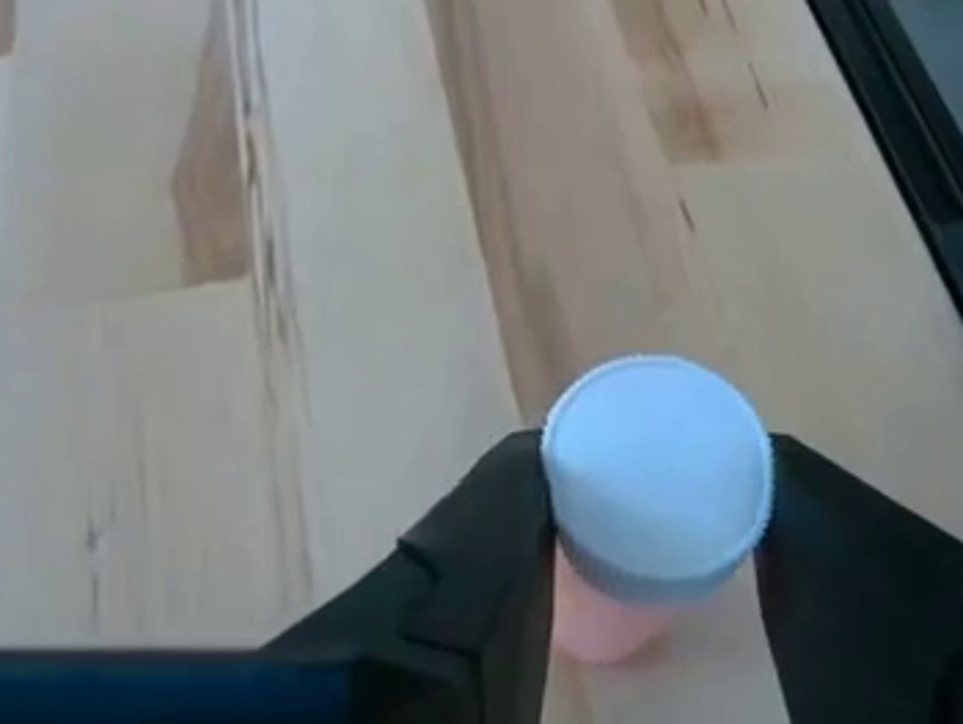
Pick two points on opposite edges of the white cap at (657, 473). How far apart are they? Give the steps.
Physical span ~ 2.7 cm
Opposite edges: (657, 356), (657, 601)
Apparent span = 601 - 356 = 245 px
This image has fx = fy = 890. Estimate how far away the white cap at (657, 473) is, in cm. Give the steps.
Distance = focal length * physical span / apparent span = 890 * 2.7 / 245 = 9.8 cm
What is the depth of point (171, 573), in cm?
14.5
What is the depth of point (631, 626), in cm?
13.8
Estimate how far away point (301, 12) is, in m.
0.20
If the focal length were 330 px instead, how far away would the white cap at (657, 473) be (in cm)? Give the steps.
Distance = focal length * physical span / apparent span = 330 * 2.7 / 245 = 3.6 cm
